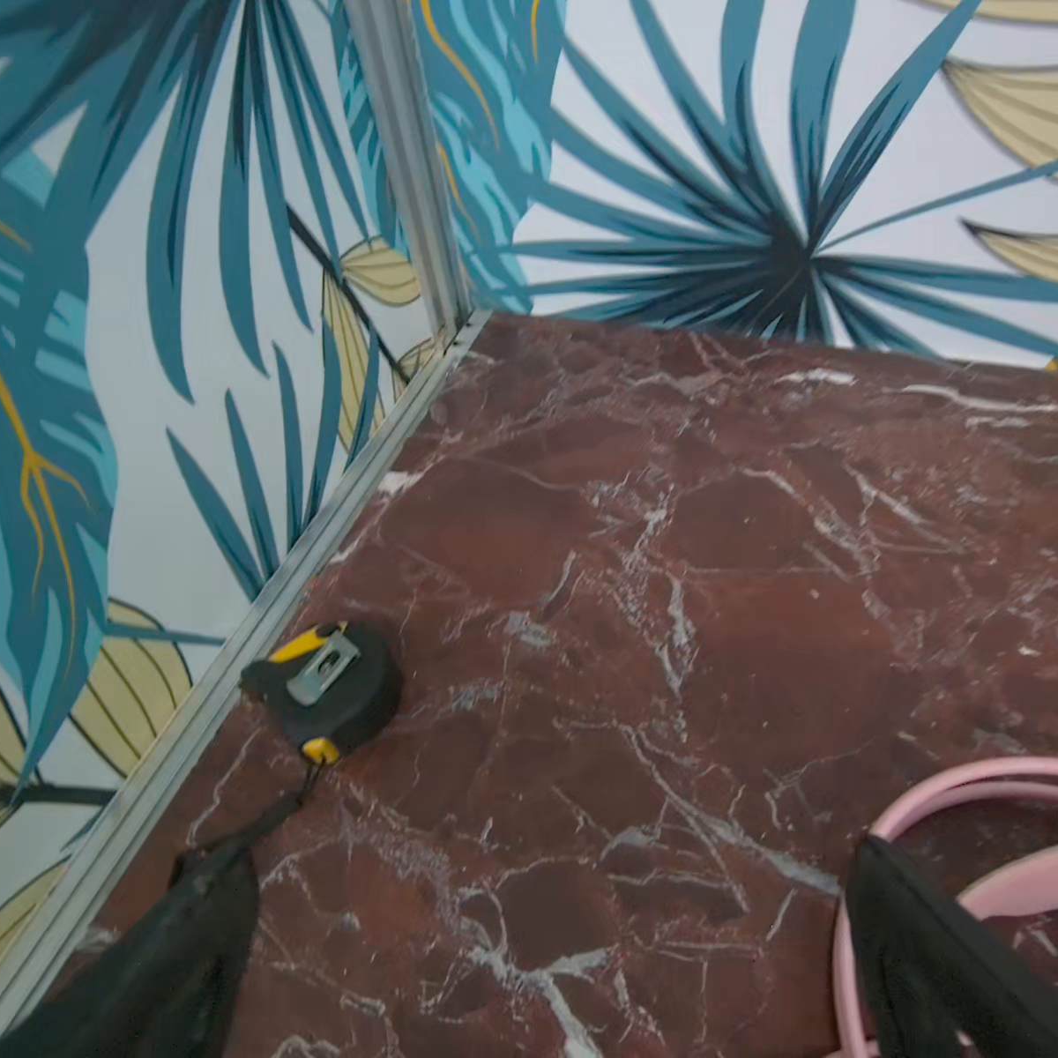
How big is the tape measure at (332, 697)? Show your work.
Real span ≈ 6.2 cm
Edges: (296, 637), (361, 744)
Span in pixels = √((361 − 296)² + (744 − 637)²) = 125 px
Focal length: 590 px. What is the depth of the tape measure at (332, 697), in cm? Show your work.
Depth = focal length × real span ÷ span in pixels = 590 × 6.2 ÷ 125 = 29.3 cm
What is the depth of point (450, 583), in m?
0.361
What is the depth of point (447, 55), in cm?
44.4
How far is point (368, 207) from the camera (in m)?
0.474
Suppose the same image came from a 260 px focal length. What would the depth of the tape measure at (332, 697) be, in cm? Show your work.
Depth = focal length × real span ÷ span in pixels = 260 × 6.2 ÷ 125 = 12.9 cm
